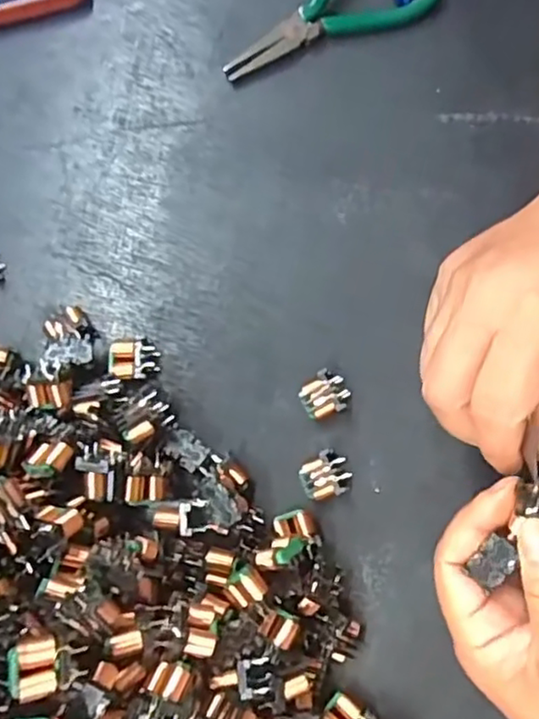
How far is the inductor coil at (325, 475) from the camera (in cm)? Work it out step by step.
Edges: (301, 481), (347, 462)
Actual span ≈ 2.4 cm
Span in the image = √((347 - 301)² + (481 - 462)²) = 50 px
Focal length ≈ 650 px
Distance = focal length × actual span / span in the image = 650 × 2.4 / 50 = 31.2 cm
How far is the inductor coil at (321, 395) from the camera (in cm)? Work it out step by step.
Edges: (302, 405), (346, 383)
Actual span ≈ 2.4 cm
Span in the image = √((346 - 302)² + (405 - 383)²) = 49 px
Distance = focal length × actual span / span in the image = 650 × 2.4 / 49 = 31.8 cm
